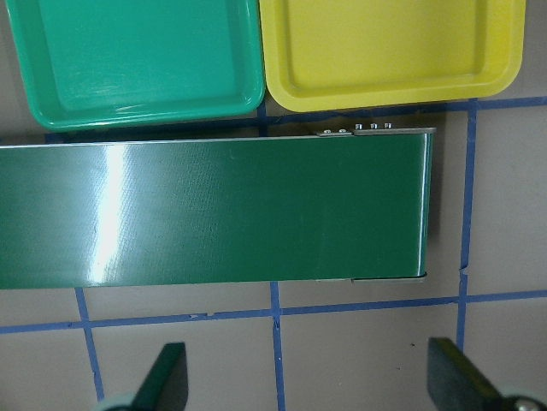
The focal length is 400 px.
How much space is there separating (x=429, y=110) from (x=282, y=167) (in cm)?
18.8

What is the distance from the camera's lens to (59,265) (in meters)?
0.416

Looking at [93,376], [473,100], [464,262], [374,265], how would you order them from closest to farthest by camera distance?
[374,265] < [473,100] < [464,262] < [93,376]

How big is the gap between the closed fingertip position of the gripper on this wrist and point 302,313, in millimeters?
359

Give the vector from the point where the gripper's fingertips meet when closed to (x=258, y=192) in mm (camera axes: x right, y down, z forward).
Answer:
(-29, -71, 239)

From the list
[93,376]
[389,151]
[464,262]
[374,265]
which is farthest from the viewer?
[93,376]

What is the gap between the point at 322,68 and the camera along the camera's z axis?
435mm

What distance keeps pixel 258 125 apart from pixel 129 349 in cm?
33.7

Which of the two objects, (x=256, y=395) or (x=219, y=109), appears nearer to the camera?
(x=219, y=109)

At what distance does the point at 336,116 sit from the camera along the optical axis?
1.471ft

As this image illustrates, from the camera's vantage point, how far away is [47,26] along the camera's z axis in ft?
1.381

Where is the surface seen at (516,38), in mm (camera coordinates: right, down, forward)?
(245, -169, 402)

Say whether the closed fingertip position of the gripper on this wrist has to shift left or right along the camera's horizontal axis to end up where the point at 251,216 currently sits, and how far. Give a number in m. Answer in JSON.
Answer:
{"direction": "left", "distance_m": 0.036}

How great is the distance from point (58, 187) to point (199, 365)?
0.288 m

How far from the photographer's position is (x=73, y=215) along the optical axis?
0.405 meters

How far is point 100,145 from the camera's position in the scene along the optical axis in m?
0.388

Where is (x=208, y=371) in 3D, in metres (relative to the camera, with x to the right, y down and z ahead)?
(-0.090, 0.221, 0.530)

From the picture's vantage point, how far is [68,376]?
0.532 metres

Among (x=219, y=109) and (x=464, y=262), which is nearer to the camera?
(x=219, y=109)

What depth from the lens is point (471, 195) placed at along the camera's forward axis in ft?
1.547

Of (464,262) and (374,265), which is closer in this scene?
(374,265)

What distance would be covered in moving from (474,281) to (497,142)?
0.173m

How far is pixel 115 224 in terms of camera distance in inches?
16.03

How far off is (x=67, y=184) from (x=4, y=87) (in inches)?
5.88

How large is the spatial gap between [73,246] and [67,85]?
0.581 ft

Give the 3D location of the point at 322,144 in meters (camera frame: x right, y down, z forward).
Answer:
(0.046, -0.060, 0.387)

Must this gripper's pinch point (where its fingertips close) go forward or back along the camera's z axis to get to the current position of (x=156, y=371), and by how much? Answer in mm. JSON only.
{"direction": "back", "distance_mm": 37}
